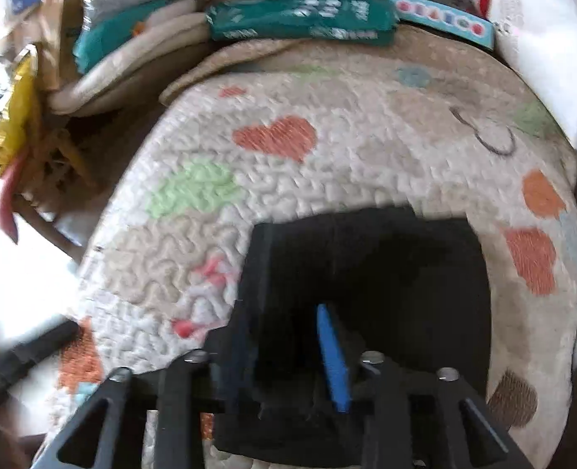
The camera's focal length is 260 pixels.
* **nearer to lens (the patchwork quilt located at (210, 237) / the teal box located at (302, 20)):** patchwork quilt
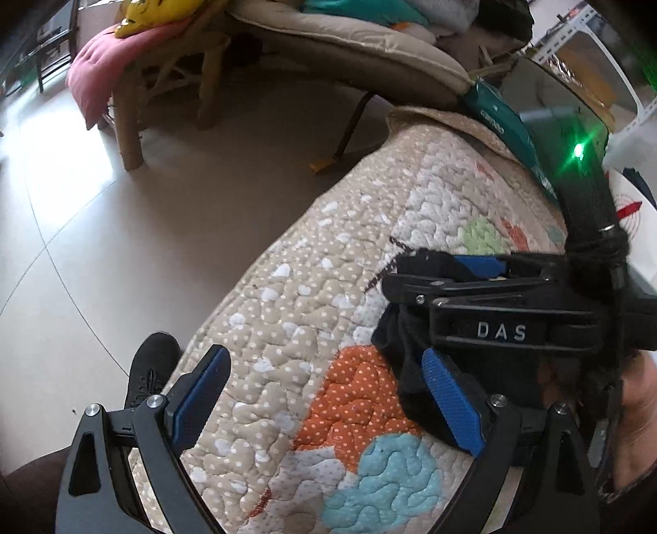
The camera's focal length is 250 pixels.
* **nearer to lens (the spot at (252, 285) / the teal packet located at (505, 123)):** spot at (252, 285)
